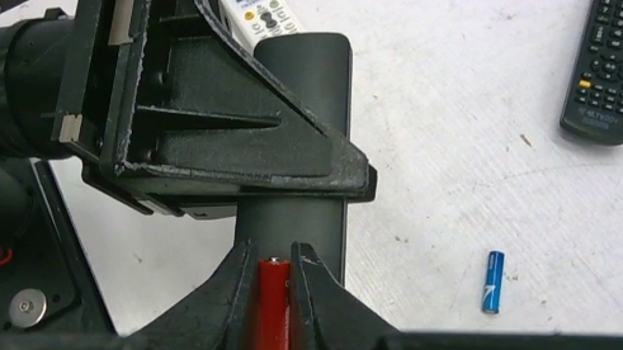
| side offset from the jaws to the blue battery at (492, 282) (centimetres; count right as positive) | 15 |
| fingertips to the blue battery at (492, 282) along approach axis (centimetres) | 9 |
| jaw tips to the remote forward along the tool axis (centimetres) | 7 |
| the red-orange battery at (272, 332) distance from fingertips (centimetres) | 2 |
